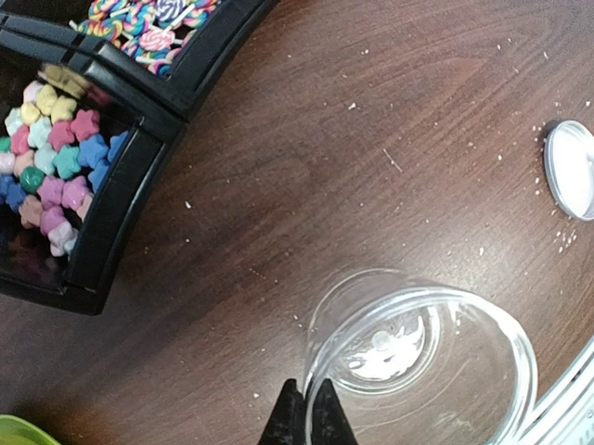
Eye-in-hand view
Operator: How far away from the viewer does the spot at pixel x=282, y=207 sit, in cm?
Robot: ~18.5 cm
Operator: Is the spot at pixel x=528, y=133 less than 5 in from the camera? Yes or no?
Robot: no
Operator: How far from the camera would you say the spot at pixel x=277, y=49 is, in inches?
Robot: ~7.5 in
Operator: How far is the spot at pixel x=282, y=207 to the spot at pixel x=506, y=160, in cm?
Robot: ~16.9 cm
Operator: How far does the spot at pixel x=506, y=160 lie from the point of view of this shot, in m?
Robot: ~0.197 m
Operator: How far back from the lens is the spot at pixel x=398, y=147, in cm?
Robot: ~19.2 cm
